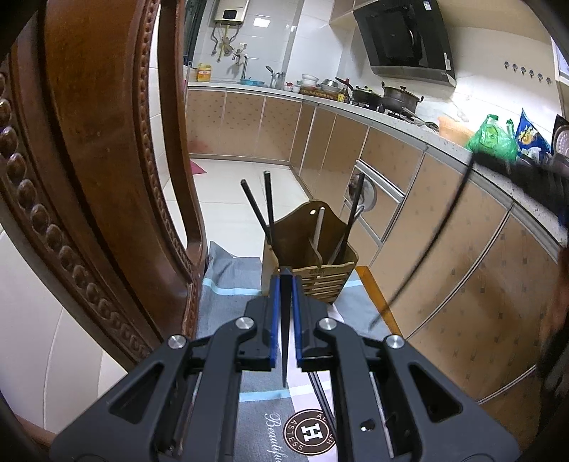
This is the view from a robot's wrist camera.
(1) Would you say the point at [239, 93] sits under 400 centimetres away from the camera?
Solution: yes
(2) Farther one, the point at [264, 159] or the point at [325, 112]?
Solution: point at [264, 159]
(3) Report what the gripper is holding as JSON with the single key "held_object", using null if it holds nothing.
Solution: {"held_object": null}
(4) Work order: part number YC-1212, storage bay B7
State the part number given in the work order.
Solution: The part number is YC-1212.
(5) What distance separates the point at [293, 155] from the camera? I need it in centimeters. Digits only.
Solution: 216
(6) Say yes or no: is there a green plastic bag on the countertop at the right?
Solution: Yes, there is.
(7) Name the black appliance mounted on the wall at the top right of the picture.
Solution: A range hood
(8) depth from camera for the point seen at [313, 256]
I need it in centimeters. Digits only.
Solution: 35
